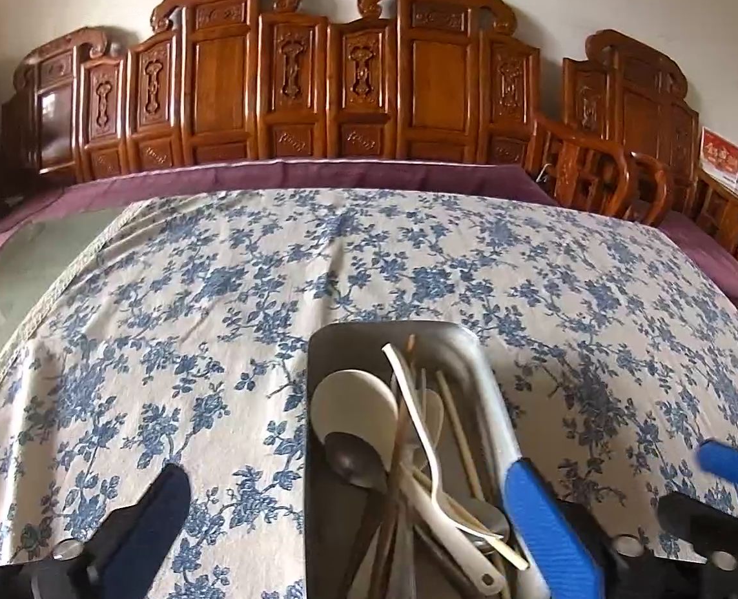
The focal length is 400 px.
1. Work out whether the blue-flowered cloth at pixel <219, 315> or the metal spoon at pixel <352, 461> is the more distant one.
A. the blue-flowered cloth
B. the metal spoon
A.
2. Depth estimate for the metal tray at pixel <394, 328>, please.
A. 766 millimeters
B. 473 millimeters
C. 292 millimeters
C.
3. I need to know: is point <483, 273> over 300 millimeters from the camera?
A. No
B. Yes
B.
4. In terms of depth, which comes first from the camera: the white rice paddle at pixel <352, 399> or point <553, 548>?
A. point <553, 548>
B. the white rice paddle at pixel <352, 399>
A.
